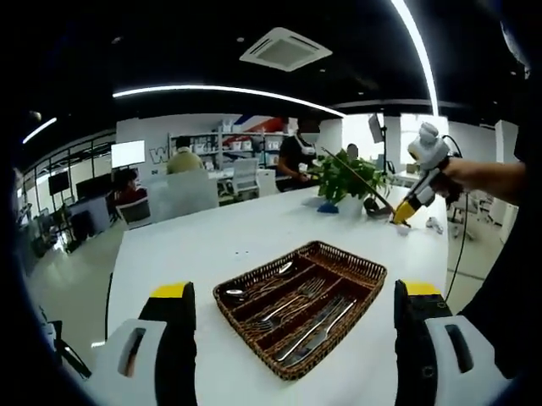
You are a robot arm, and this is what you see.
- real distance the spot at (140, 195) to the spot at (203, 150): 3.37 m
- real distance the spot at (326, 315) to the spot at (250, 266): 0.27 m
- real distance the spot at (358, 103) to the spot at (226, 190): 4.43 m
- the spot at (226, 190) camera depth: 2.90 m
- depth separation the spot at (250, 266) to the spot at (358, 103): 3.82 m
- the spot at (203, 150) observed depth: 4.25 m
- front-most of the spot at (409, 277), the spot at (326, 315): The spot at (326, 315)
- camera-to-spot at (140, 195) distance: 1.31 m
